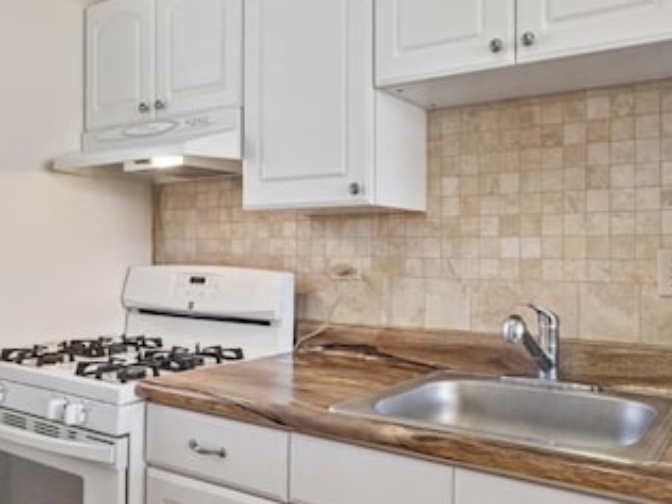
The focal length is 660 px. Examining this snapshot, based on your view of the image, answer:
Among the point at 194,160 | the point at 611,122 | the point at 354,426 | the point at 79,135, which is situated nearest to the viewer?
the point at 354,426

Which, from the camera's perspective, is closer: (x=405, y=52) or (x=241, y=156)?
(x=405, y=52)

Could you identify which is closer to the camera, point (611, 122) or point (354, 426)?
point (354, 426)

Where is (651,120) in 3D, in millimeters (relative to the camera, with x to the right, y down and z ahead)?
(780, -325, 1566)

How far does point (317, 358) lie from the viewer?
6.64 ft

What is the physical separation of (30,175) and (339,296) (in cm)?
106

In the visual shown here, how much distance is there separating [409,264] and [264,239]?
57cm

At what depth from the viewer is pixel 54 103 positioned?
2.27m

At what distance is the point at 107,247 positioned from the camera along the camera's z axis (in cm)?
242

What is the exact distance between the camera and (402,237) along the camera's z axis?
1994 millimetres

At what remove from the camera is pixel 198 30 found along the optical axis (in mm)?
2067

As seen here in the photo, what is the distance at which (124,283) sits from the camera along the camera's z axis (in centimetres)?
248

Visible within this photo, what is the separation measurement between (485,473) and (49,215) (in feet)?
5.57

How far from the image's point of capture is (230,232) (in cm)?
238

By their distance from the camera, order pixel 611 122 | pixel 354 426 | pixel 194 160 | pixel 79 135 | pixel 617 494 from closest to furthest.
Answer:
pixel 617 494, pixel 354 426, pixel 611 122, pixel 194 160, pixel 79 135

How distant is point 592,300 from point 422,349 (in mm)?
501

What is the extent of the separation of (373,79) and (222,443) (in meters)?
0.97

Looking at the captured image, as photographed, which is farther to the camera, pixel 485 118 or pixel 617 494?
pixel 485 118

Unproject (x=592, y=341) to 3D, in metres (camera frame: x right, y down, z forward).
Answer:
(0.66, 0.23, 1.65)

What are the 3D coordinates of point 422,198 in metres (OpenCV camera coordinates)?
(0.26, -0.16, 1.92)

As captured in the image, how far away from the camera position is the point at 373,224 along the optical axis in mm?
2055

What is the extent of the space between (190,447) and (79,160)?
40.2 inches

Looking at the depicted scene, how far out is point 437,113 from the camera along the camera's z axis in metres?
1.93
